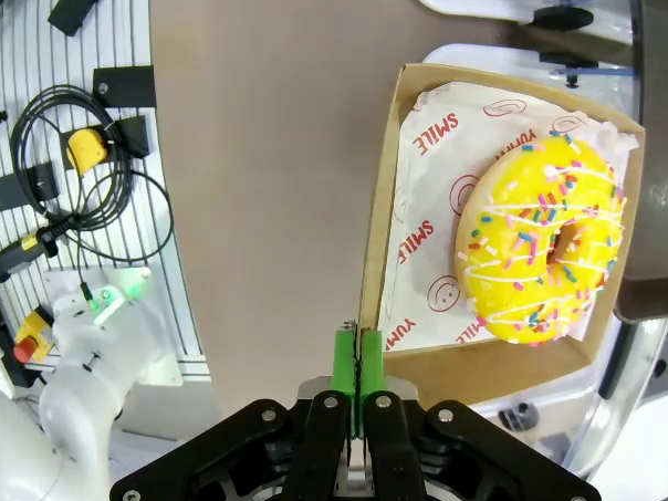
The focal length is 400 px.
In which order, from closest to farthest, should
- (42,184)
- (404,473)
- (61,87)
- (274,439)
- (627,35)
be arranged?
(404,473) < (274,439) < (627,35) < (61,87) < (42,184)

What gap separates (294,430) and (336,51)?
13.50 inches

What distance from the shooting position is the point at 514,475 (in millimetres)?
75

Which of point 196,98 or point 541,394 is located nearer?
point 196,98

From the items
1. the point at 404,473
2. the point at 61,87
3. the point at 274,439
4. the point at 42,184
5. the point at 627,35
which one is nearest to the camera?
the point at 404,473

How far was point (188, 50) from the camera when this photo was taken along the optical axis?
0.342 meters

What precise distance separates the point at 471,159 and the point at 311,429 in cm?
12.0

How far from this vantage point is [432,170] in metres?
0.155

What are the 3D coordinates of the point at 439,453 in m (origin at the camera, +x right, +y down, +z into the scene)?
(0.028, 0.053, 0.093)

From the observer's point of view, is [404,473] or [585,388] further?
[585,388]

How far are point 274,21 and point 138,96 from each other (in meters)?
0.253

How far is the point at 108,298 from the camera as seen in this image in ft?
1.865

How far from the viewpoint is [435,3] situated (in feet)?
1.004

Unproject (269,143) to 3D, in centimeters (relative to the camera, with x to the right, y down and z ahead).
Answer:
(-6.4, -10.6, 38.0)

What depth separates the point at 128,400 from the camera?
163.9 centimetres

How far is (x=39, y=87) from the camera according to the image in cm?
46.8

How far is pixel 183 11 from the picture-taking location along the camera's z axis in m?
0.326

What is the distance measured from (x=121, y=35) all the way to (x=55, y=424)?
52.7cm

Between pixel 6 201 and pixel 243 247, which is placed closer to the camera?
pixel 243 247

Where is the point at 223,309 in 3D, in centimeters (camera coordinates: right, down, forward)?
(-12.8, 6.8, 45.0)

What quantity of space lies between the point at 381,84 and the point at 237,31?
14.9 cm

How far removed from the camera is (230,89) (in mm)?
359

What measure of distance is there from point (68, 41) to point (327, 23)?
16.63 inches
